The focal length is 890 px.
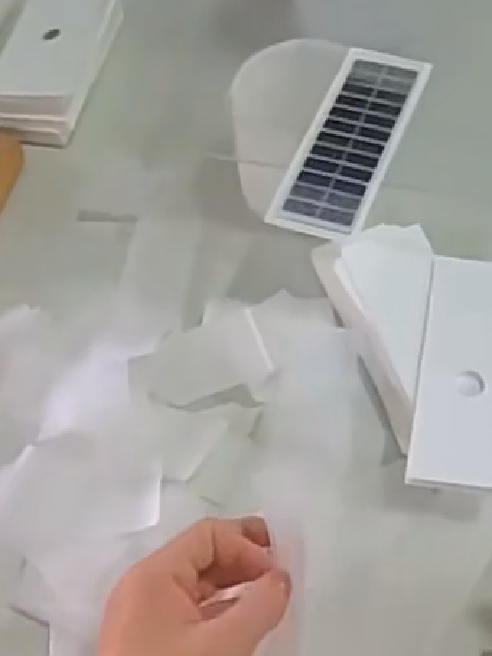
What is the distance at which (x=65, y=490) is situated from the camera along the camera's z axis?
1.573ft

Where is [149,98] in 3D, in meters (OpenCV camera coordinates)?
(-0.070, -0.169, 0.686)

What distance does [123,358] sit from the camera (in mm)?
512

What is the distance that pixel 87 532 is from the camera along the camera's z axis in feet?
1.535

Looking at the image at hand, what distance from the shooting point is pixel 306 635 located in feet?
1.400

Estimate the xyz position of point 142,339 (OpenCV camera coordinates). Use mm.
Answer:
(-60, 7, 526)

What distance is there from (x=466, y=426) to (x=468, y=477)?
0.030 m

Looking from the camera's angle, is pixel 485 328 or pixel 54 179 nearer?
pixel 485 328

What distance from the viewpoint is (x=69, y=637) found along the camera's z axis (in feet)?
1.463

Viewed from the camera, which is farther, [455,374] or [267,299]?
[267,299]

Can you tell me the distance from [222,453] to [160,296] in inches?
4.71

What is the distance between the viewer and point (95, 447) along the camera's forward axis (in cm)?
49.0

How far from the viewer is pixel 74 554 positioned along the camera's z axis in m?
0.463

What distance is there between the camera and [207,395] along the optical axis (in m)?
0.522

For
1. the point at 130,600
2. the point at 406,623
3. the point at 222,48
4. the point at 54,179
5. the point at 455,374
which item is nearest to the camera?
the point at 130,600

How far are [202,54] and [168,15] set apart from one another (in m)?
0.052

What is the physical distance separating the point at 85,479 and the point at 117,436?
0.029 meters

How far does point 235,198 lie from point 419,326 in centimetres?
18.0

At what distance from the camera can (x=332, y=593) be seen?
435mm

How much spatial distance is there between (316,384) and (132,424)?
108mm

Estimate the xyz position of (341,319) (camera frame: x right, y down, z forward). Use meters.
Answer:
(0.059, -0.005, 0.552)

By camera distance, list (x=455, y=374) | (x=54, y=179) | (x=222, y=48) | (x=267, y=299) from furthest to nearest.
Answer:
1. (x=222, y=48)
2. (x=54, y=179)
3. (x=267, y=299)
4. (x=455, y=374)

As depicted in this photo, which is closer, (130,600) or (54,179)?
(130,600)
